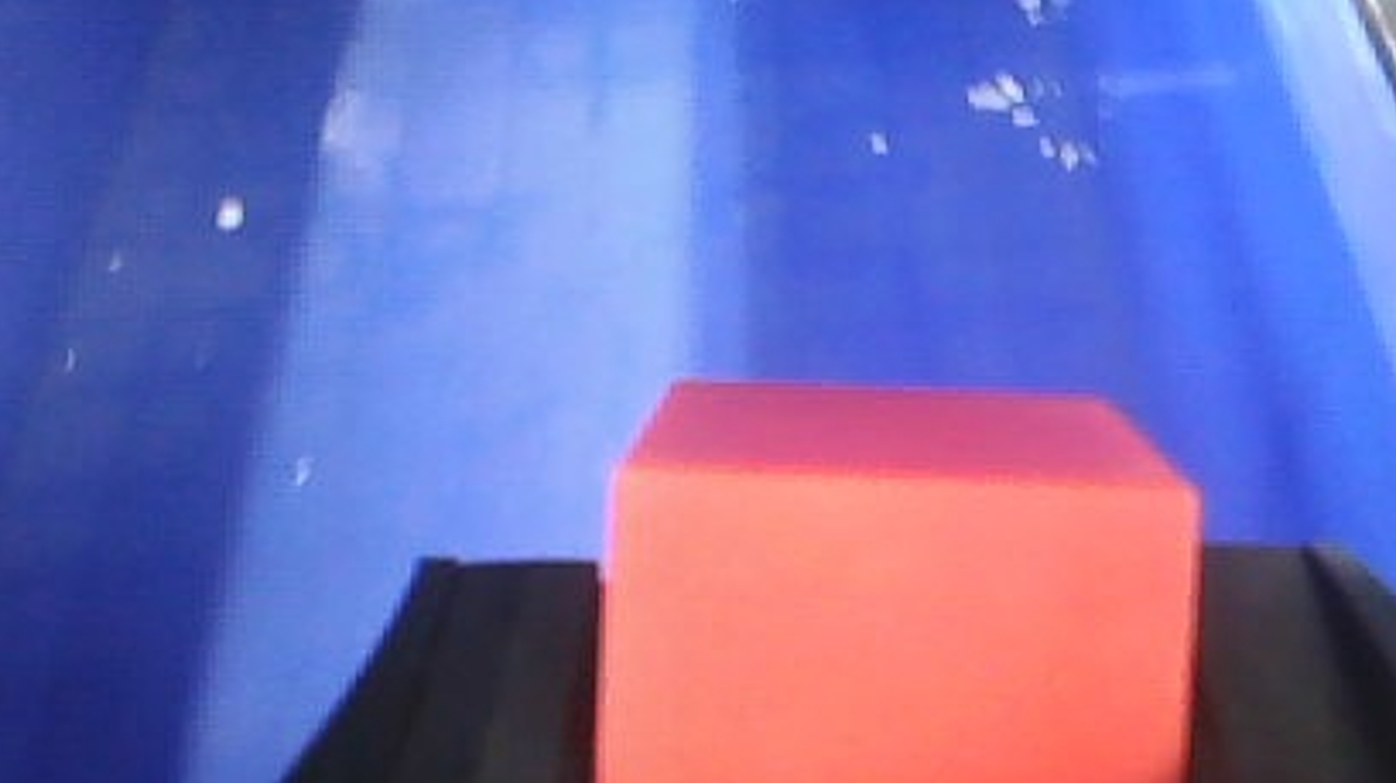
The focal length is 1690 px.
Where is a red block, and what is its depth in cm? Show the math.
Location: (901, 709)
Edge pixels: (600, 711), (1188, 735)
Apparent size = sqrt((1188 - 600)**2 + (735 - 711)**2) = 588 px
Real size ~ 3.4 cm
Depth = focal length * real size / apparent size = 1690 * 3.4 / 588 = 9.8 cm
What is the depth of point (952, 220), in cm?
51.7
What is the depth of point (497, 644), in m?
0.099
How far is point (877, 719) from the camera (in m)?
0.097
